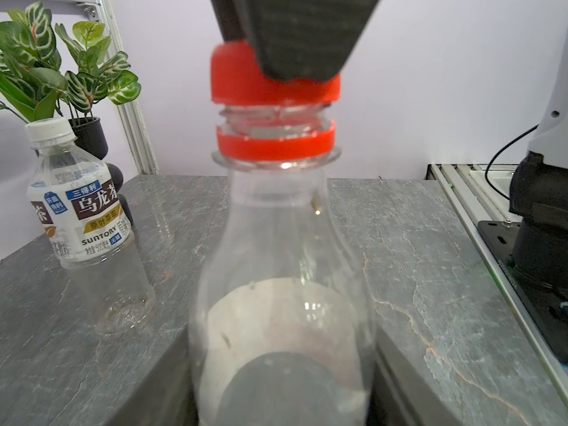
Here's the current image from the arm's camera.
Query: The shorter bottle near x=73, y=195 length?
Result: Approximately 8.4 inches.
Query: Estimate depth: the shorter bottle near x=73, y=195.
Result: That's 9.0 inches.
